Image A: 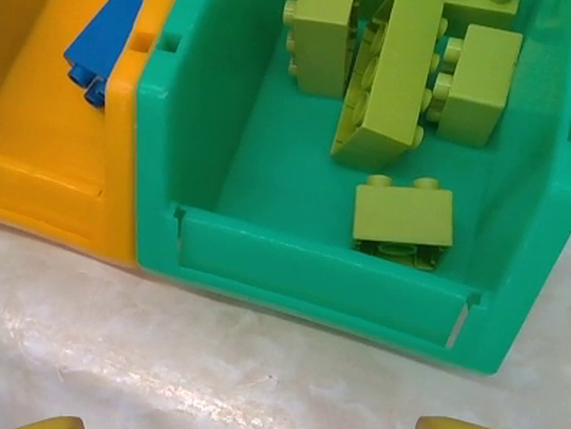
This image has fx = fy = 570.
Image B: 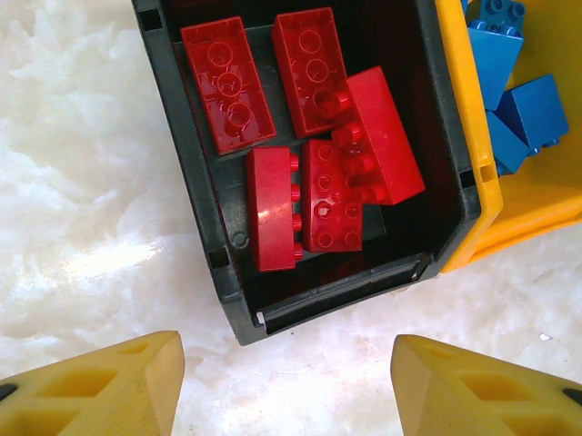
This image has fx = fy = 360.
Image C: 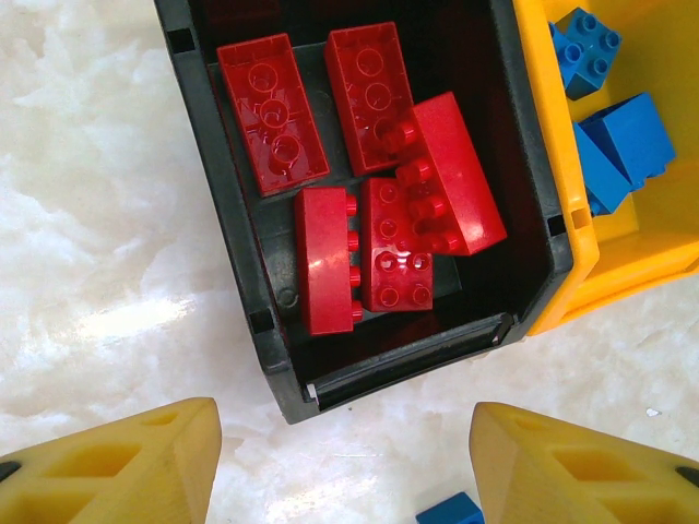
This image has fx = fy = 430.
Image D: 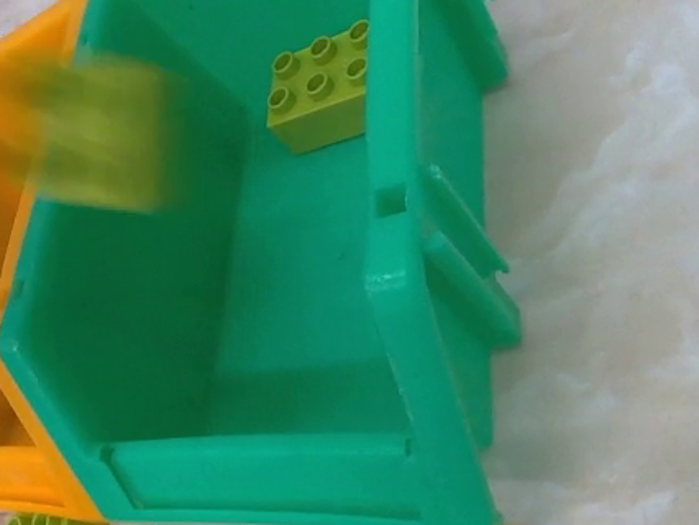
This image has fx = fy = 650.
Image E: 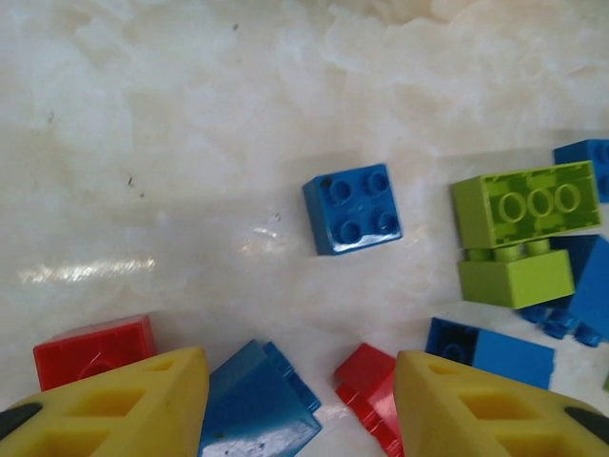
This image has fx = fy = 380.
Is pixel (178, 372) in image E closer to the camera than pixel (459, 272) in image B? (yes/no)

yes

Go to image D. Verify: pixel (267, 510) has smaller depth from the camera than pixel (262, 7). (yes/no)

yes

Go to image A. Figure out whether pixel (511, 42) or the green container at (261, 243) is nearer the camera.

the green container at (261, 243)

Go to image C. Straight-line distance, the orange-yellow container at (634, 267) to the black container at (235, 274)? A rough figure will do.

around 19cm

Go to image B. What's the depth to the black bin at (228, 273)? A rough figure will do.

around 14cm

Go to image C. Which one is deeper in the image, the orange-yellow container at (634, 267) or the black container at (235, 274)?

the orange-yellow container

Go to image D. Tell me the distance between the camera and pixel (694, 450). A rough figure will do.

around 15cm

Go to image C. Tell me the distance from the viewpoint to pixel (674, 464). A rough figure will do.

around 6cm

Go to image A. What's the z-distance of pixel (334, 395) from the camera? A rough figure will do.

around 20cm

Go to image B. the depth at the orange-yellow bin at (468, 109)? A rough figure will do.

around 15cm

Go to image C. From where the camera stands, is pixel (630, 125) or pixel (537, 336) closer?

pixel (630, 125)

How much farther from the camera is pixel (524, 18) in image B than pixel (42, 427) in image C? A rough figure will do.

3cm

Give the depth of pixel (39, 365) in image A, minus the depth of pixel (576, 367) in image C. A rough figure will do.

-4cm

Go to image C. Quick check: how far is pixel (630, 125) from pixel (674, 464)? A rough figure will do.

around 21cm

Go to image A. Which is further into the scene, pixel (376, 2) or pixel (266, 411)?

pixel (376, 2)

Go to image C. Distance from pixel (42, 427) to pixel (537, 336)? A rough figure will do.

around 26cm

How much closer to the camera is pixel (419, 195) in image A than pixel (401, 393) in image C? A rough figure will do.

4cm

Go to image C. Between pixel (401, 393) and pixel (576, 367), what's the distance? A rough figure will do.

around 11cm

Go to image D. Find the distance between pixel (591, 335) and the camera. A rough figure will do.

around 17cm

